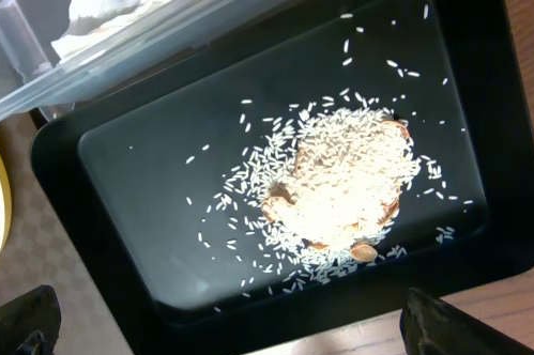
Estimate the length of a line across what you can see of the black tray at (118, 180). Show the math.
Real span ≈ 27.8 cm
Edges: (71, 237), (525, 105)
Span in the image = √((525 − 71)² + (237 − 105)²) = 473 px
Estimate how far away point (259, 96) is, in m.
0.227
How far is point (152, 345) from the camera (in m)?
0.257
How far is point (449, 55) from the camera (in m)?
0.210
